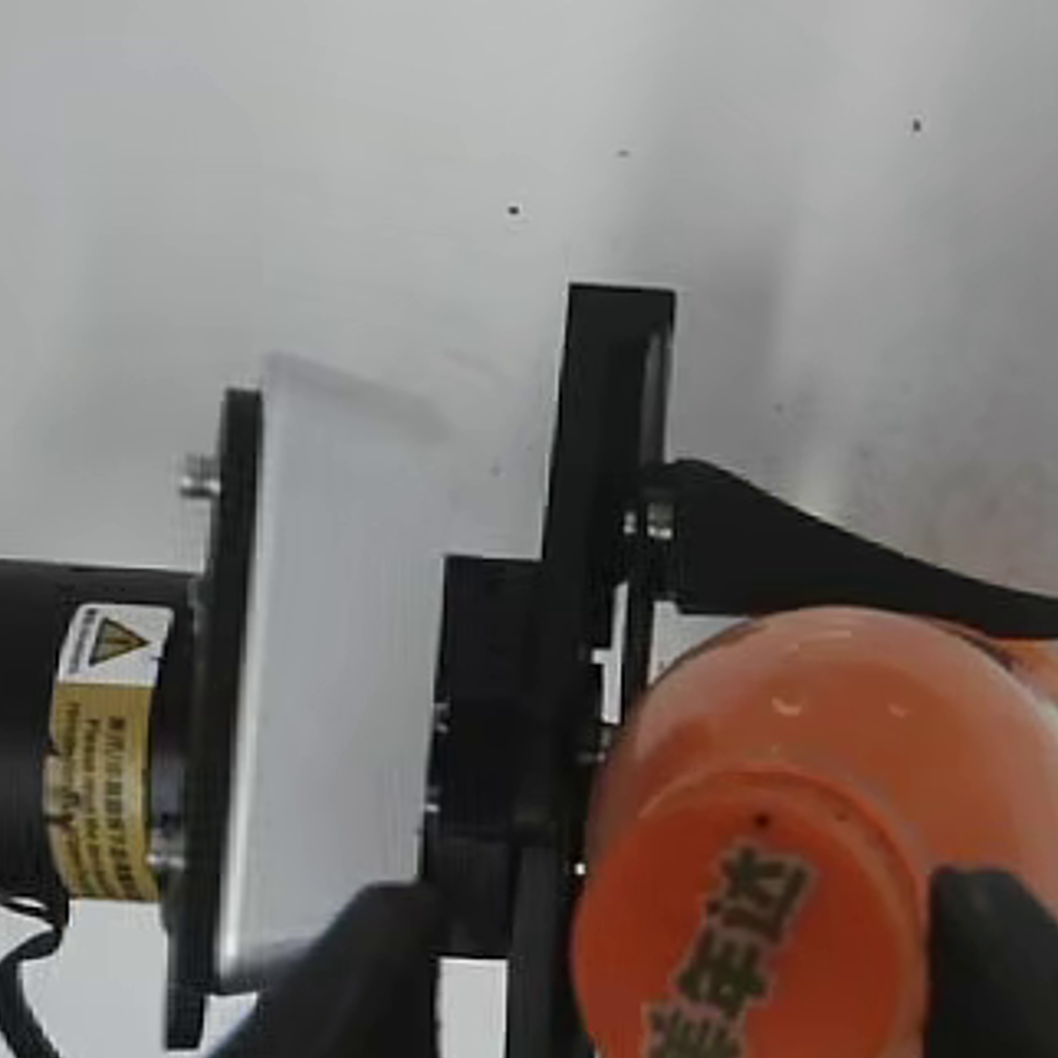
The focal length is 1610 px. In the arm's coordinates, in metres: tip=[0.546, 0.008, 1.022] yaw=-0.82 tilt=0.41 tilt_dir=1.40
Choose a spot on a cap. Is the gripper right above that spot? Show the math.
Cap: pixel (740, 964)
Going straight down, the gripper lands at: (726, 943)
Error right in the image ≈ 0.001 m
Error up in the image ≈ -0.001 m
Image right, in the arm's axes = (cos(yaw), sin(yaw)) = (cos(-0.82), sin(-0.82)) = (0.682, -0.731)
Image up, in the arm's axes = (-sin(yaw), cos(yaw)) = (0.731, 0.682)
Move = error right * image right + error up * image up = 0.001 * (0.682, -0.731) + (-0.001) * (0.731, 0.682) = (0.000, -0.001) m
Goal = tip + move = (0.546, 0.008) + (0.000, -0.001) = (0.546, 0.007) m
Distance to move = sqrt(0.000^2 + (-0.001)^2) = 0.001 m
Lined up (within 0.02 m)? 0.001 < 0.02, so yes
